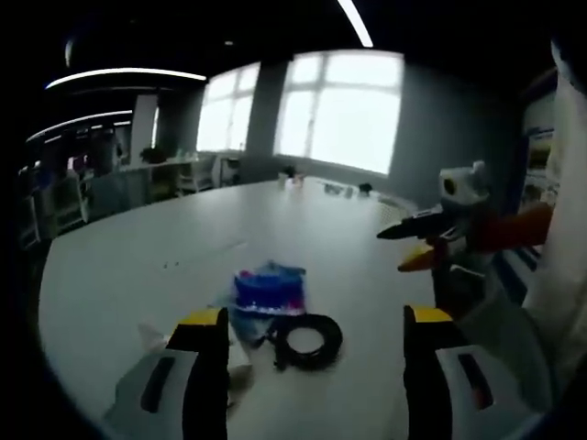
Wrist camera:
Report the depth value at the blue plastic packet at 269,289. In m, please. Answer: 0.339
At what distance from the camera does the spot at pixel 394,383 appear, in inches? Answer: 8.2
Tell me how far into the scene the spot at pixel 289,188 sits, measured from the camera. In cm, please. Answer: 136.2
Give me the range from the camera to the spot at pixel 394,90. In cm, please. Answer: 182.1
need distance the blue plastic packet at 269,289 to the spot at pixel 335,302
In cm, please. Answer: 14.3
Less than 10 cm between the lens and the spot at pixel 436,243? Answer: No.
